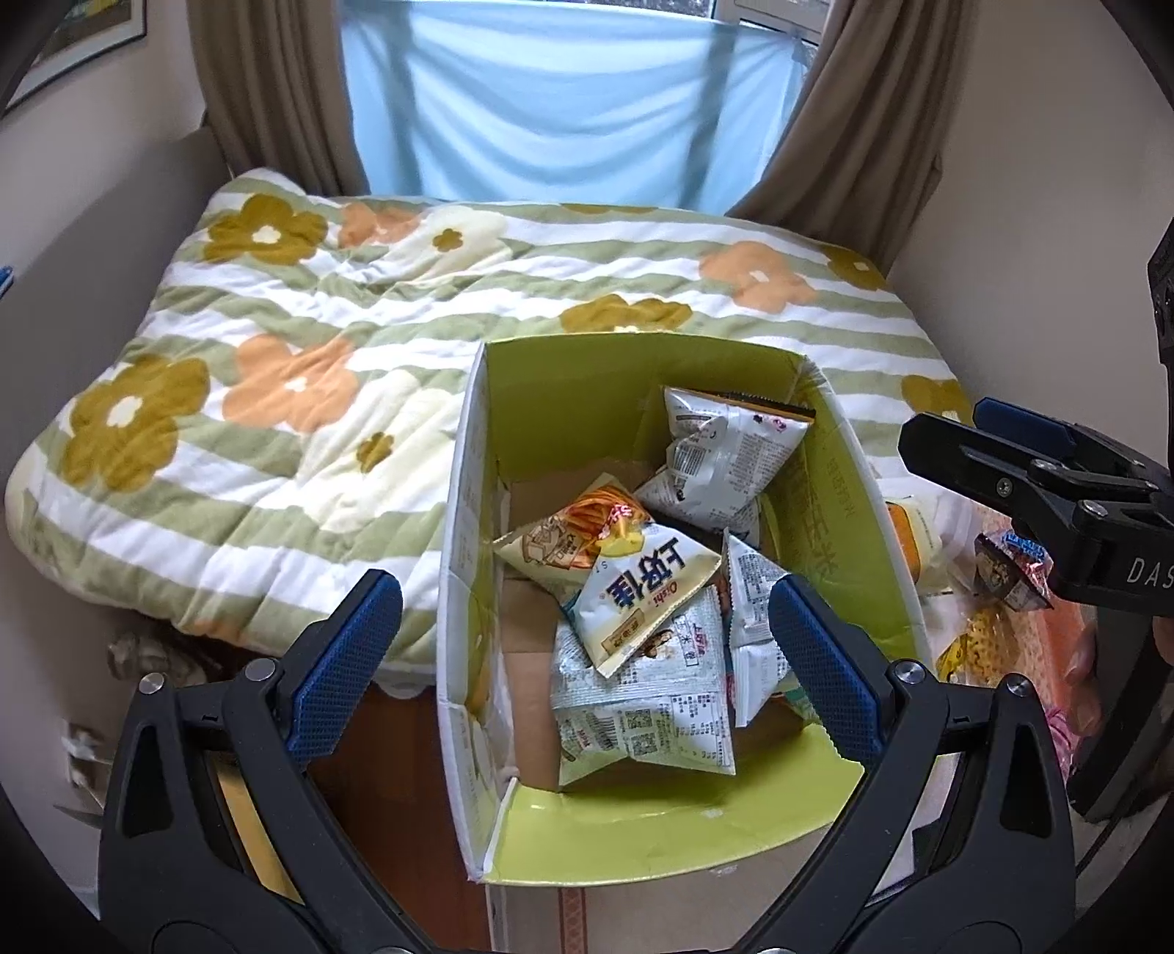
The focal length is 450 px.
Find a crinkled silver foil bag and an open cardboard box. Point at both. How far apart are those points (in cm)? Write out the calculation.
Crinkled silver foil bag: pixel (723, 456), depth ≈ 30.2 cm
Open cardboard box: pixel (588, 397), depth ≈ 32.9 cm
Difference across the image ≈ 10.2 cm
Depth difference = 32.9 − 30.2 = 2.7 cm
Distance = √(difference across the image² + depth difference²) = √(10.2² + 2.7²) = 10.6 cm
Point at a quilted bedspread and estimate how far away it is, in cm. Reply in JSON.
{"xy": [309, 382], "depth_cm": 64.4}
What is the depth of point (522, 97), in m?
1.002
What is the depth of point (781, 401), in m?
0.338
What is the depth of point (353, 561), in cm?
48.5
